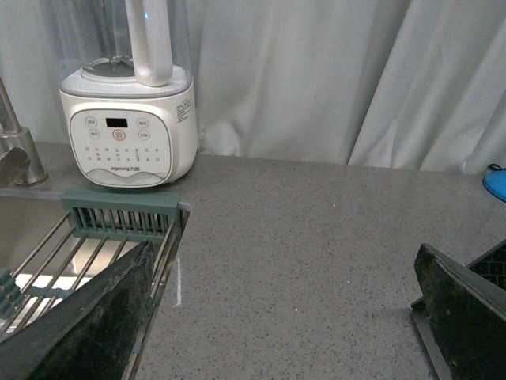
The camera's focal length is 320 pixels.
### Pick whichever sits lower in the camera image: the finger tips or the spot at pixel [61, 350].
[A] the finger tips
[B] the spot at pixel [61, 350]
[B]

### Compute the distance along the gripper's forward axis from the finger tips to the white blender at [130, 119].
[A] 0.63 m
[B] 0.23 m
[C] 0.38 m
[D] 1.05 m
[C]

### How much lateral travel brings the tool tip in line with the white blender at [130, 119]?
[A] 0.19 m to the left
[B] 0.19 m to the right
[A]

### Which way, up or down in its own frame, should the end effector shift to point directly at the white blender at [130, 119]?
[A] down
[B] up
[A]

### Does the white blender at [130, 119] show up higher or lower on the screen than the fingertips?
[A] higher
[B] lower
[A]

